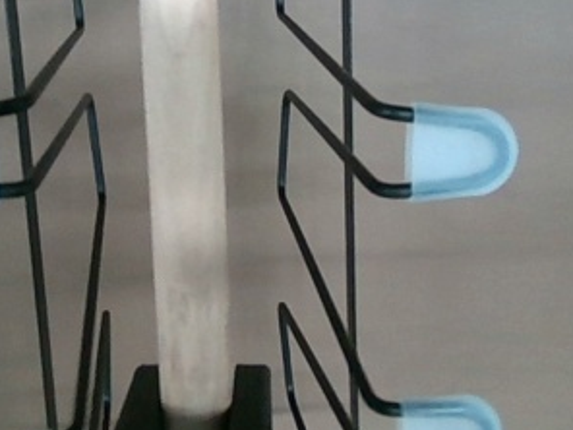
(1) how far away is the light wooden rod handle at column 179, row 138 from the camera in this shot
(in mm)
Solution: 123 millimetres.
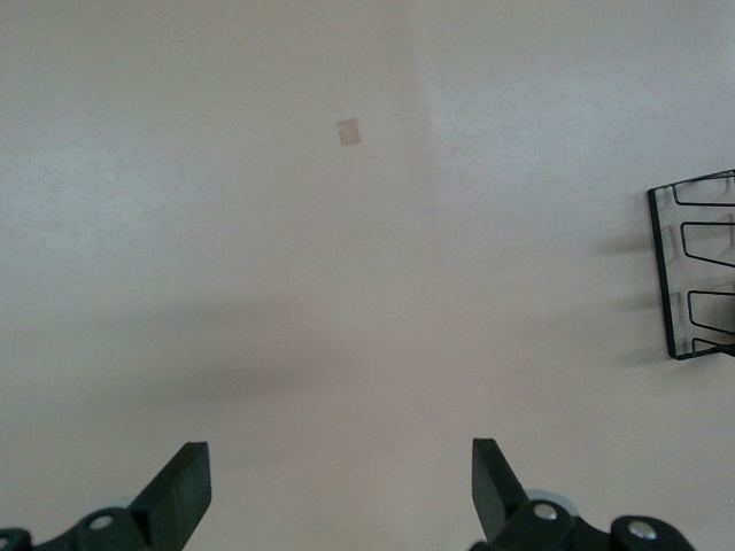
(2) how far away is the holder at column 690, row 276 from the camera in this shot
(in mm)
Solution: 568 millimetres.
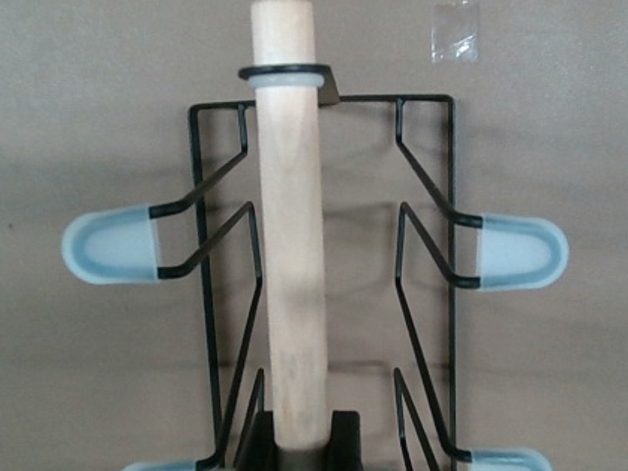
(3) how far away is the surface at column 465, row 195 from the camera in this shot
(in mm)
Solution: 296 millimetres.
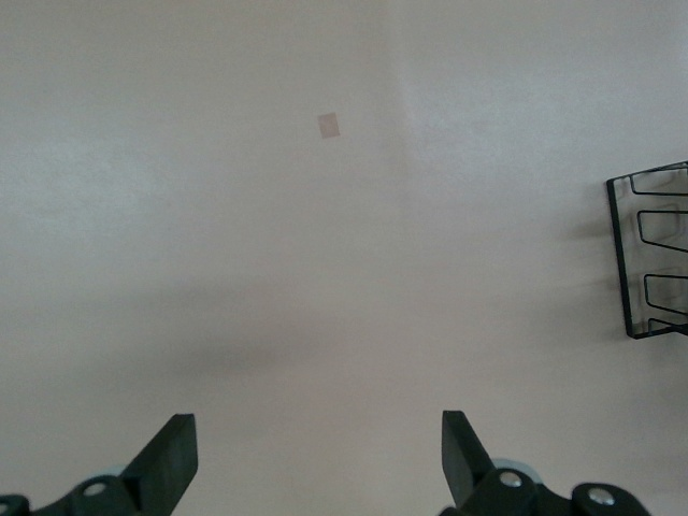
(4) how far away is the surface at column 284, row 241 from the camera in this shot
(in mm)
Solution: 563 millimetres.
